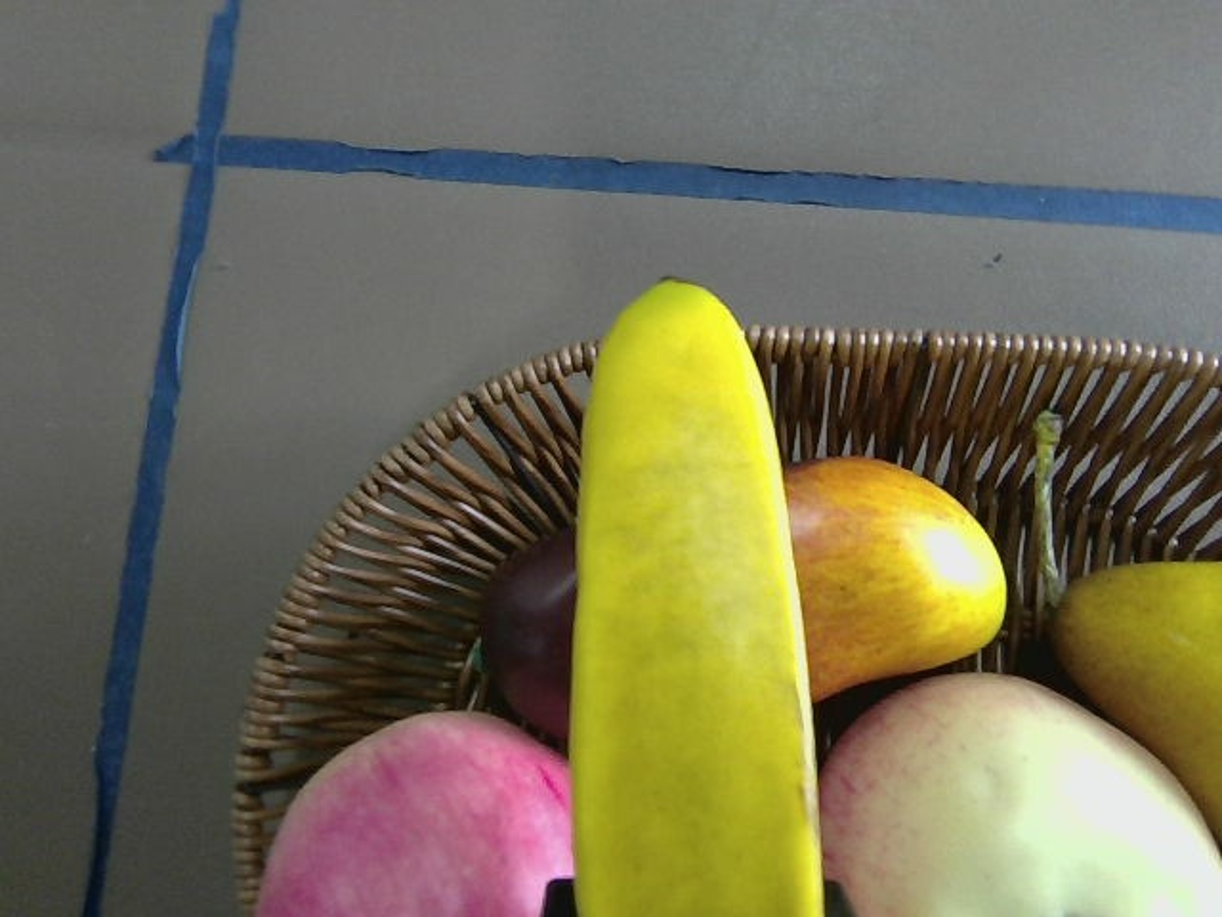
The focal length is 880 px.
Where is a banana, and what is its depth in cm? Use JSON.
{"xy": [694, 734], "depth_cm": 10.4}
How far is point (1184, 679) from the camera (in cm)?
18.3
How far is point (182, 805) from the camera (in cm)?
26.5
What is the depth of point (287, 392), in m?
0.272
